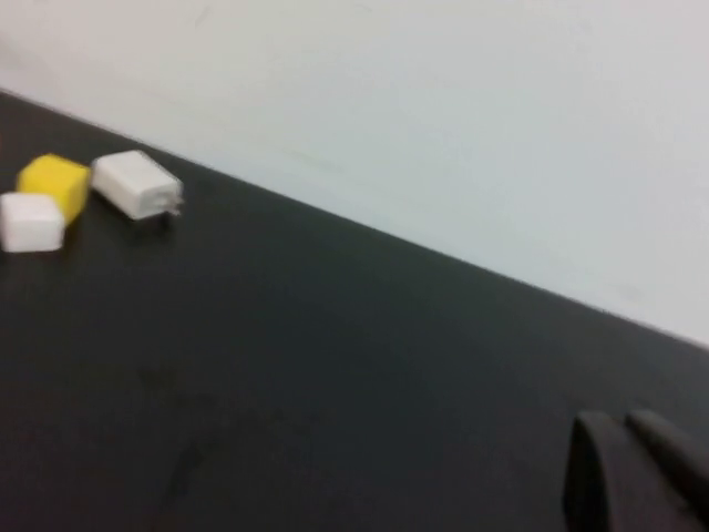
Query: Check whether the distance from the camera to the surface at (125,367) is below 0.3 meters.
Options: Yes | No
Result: No
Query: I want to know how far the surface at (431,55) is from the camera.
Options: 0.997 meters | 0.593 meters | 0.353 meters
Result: 0.593 meters
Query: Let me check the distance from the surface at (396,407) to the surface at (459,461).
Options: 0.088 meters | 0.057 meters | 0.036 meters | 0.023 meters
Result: 0.057 meters
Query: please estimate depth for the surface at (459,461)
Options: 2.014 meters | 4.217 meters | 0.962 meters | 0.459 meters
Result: 0.459 meters
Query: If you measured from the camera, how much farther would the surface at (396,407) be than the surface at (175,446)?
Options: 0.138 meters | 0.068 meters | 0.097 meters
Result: 0.097 meters
